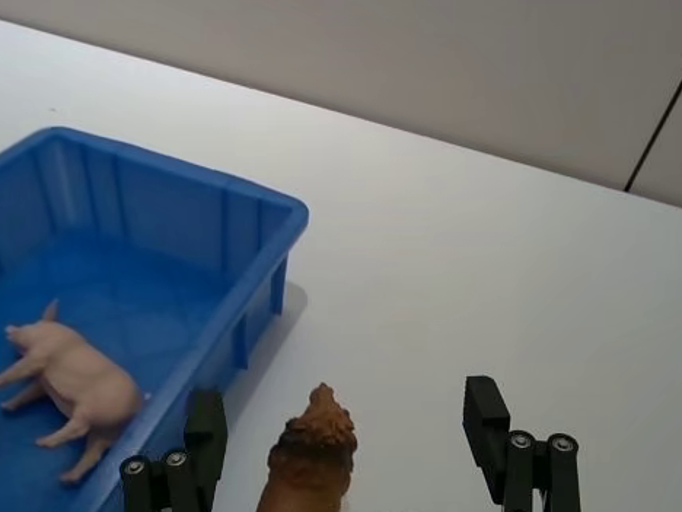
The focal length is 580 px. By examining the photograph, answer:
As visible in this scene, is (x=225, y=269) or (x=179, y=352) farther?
(x=225, y=269)

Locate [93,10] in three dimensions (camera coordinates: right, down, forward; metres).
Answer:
(-0.263, -0.261, 0.600)

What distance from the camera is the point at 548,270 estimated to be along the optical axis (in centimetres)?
42.3

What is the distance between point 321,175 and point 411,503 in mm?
281

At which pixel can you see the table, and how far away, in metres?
[520,282], 0.409 metres

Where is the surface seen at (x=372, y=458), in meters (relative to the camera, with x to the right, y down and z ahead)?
(0.016, 0.103, 0.291)

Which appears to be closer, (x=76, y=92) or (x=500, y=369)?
(x=500, y=369)

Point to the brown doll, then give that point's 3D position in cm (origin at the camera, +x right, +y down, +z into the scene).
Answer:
[309, 463], at (-1.2, 7.8, 21.7)

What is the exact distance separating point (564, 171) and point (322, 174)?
0.233m

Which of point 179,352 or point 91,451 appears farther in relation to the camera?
point 179,352

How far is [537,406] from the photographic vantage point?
0.328m

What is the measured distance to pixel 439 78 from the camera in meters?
0.527

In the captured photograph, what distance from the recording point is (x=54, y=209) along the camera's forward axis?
368mm

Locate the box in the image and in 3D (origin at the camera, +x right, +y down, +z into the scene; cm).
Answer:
(245, 202), at (-5.5, -3.1, 32.9)

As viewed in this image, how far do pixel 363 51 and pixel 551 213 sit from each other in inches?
8.88

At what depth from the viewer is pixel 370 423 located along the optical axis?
306 mm

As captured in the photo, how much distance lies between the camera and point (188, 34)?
58.3 centimetres

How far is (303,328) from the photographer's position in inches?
13.81

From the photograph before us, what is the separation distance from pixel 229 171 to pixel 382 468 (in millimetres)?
275

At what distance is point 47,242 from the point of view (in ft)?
1.205

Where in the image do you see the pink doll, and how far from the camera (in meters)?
(70, 381), 0.263 meters
